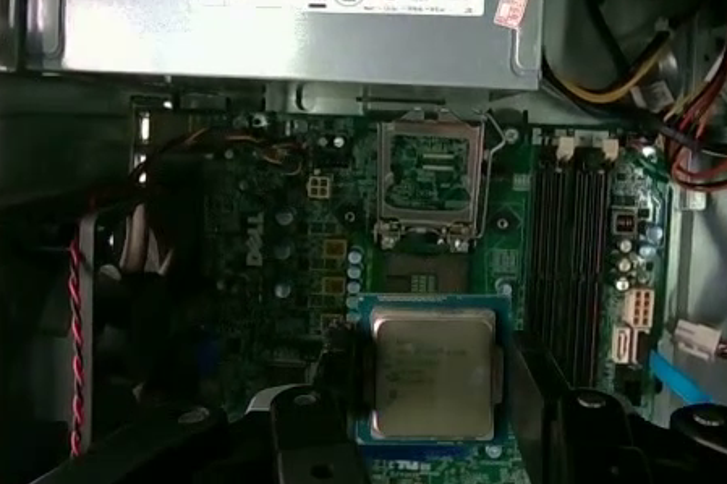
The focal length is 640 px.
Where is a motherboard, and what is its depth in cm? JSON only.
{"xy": [441, 233], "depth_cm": 30.9}
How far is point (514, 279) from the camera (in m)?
0.316
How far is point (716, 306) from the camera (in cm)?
33.2
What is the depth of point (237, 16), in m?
0.171
